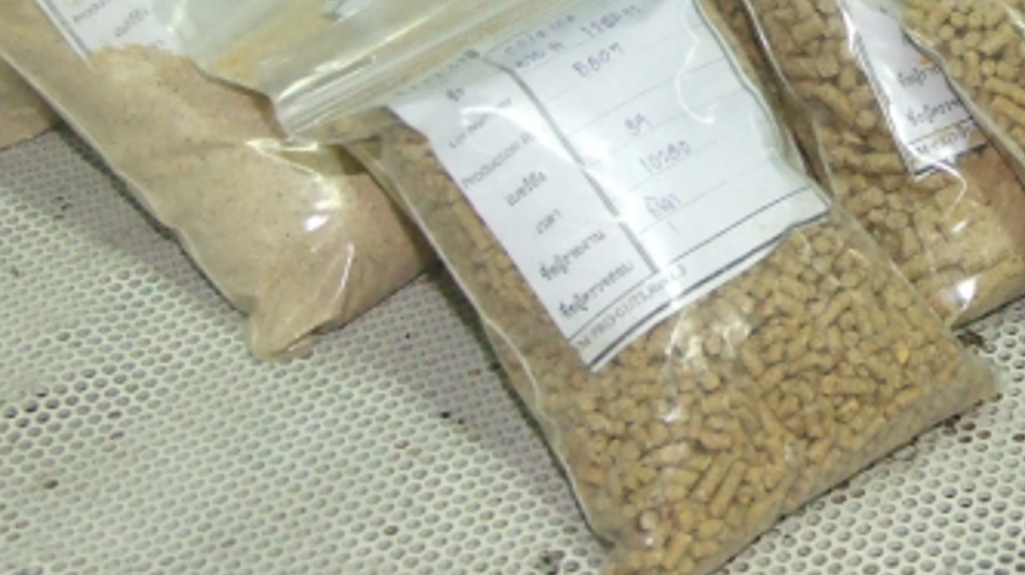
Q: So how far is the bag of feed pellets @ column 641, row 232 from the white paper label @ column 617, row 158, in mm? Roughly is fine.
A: Around 25 millimeters
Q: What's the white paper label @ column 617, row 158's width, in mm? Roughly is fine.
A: Around 102 millimeters
